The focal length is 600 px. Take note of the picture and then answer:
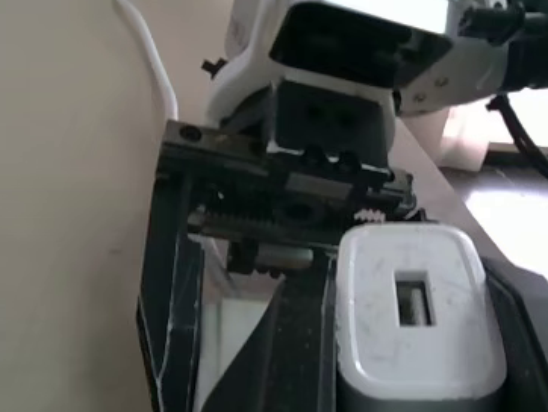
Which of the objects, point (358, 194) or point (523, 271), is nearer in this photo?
point (523, 271)

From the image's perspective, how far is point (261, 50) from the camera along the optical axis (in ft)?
0.580

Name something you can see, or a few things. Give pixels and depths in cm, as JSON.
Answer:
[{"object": "small white boxy charger", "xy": [406, 368], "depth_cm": 7.1}]

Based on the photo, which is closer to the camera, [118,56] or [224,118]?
[224,118]

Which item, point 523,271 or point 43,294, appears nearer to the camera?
point 523,271

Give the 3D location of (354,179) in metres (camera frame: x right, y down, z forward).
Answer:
(0.023, -0.007, 0.167)

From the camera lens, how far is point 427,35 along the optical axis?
13.1cm

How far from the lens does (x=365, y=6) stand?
0.126m

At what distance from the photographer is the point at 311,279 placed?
86mm

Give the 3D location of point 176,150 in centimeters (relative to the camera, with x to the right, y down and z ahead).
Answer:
(-2.5, -1.4, 16.3)

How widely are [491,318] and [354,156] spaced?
0.095m

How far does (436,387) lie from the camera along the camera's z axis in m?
0.069

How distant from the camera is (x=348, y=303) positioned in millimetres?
80

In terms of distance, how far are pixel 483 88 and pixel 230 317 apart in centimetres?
19.4

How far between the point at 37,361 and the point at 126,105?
185mm

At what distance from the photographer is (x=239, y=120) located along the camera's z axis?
197mm

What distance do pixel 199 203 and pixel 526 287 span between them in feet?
0.359

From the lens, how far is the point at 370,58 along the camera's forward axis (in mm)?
154
